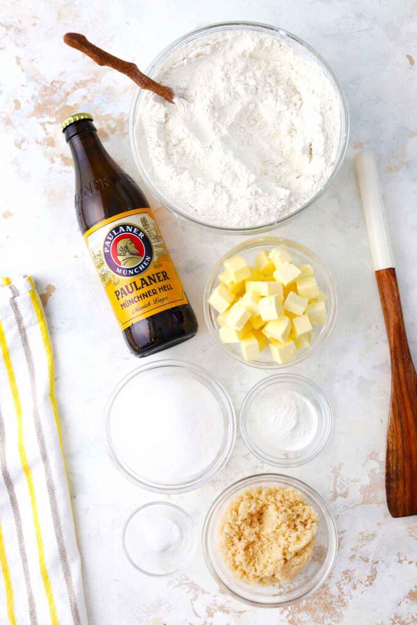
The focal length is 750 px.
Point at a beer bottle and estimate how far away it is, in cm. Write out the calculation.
Pixel: (127, 246)
Edge pixels: (72, 115), (166, 347)
Size in pixels = sqrt((166 - 72)**2 + (347 - 115)**2) = 250 px
True size ~ 22.0 cm
Depth = focal length * true size / size in pixels = 750 * 22.0 / 250 = 66.0 cm
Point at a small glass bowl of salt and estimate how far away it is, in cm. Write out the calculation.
Pixel: (286, 420)
Edge pixels: (268, 464), (302, 376)
Size in pixels = sqrt((302 - 268)**2 + (464 - 376)**2) = 94 px
True size ~ 8.8 cm
Depth = focal length * true size / size in pixels = 750 * 8.8 / 94 = 70.2 cm
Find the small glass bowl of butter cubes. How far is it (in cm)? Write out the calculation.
Pixel: (269, 302)
Edge pixels: (206, 282), (333, 323)
Size in pixels = sqrt((333 - 206)**2 + (323 - 282)**2) = 133 px
True size ~ 11.7 cm
Depth = focal length * true size / size in pixels = 750 * 11.7 / 133 = 66.0 cm
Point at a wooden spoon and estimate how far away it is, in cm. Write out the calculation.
Pixel: (118, 65)
Edge pixels: (64, 35), (172, 97)
Size in pixels = sqrt((172 - 64)**2 + (97 - 35)**2) = 125 px
True size ~ 10.1 cm
Depth = focal length * true size / size in pixels = 750 * 10.1 / 125 = 60.6 cm
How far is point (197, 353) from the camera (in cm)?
71.2
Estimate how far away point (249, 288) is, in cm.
64.9
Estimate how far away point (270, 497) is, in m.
0.669
